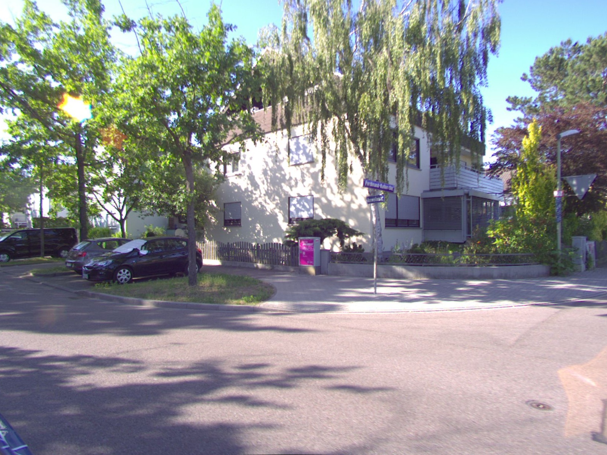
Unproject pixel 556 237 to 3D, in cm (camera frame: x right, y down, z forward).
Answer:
(860, 35, 1325)

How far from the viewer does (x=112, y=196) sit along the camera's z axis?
85.0 ft

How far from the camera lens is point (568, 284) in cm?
1093

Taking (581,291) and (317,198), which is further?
(317,198)

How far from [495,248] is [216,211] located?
14.8 meters

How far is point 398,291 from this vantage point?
385 inches

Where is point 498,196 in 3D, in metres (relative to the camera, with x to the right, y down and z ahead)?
(10.18, -1.58, 20.23)

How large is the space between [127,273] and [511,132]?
1561cm

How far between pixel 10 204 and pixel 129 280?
32330 mm

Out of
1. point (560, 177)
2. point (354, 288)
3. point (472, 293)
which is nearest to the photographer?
point (472, 293)

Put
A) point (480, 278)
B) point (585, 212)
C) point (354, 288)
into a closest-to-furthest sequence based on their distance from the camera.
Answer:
point (354, 288), point (480, 278), point (585, 212)

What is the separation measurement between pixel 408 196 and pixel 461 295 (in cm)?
887

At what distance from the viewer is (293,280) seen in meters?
12.1

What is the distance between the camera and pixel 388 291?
9.91 metres

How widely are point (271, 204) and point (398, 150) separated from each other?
28.0ft

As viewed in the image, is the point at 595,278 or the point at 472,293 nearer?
the point at 472,293

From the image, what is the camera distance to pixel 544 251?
1226cm

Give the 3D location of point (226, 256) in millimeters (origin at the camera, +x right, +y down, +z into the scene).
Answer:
(-3710, 1362, 18095)

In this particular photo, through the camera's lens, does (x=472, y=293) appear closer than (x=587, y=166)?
Yes

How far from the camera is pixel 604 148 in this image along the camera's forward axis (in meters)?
14.4

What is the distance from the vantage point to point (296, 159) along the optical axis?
1774cm

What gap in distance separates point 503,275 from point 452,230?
20.5 ft

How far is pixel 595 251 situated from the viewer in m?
15.5
